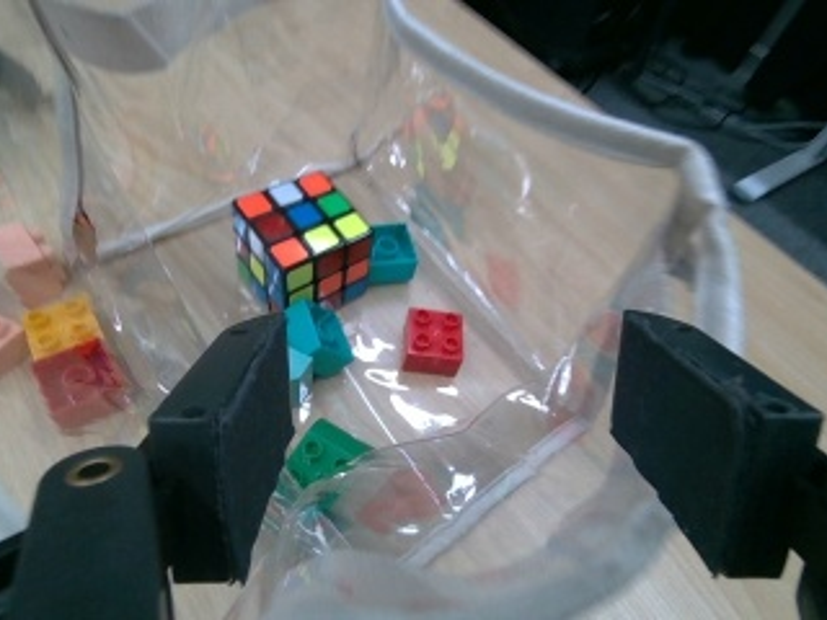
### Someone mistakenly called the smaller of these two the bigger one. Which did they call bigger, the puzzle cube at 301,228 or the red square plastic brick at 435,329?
the red square plastic brick

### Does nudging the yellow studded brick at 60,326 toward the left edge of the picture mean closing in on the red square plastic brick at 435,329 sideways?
no

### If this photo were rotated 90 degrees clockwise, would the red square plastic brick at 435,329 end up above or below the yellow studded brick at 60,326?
below

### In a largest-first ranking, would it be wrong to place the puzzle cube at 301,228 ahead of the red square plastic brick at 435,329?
no

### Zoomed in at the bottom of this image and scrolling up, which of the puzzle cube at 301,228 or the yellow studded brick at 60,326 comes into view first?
the yellow studded brick

